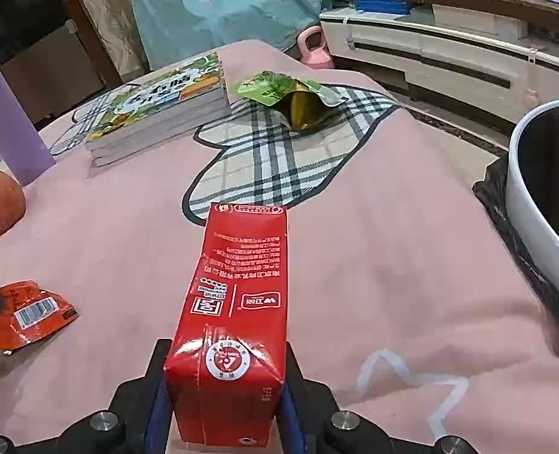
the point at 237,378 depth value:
8.6 centimetres
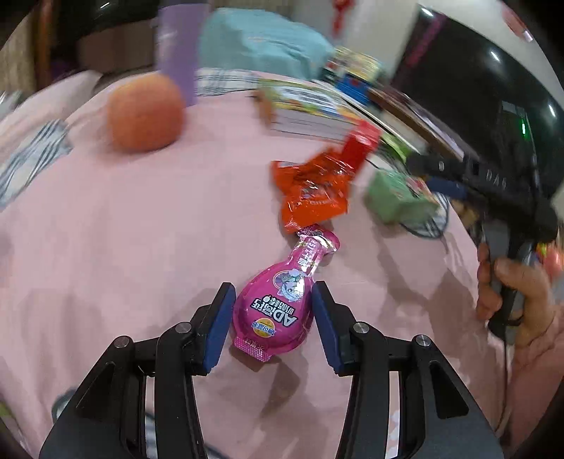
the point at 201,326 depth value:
7.8 centimetres
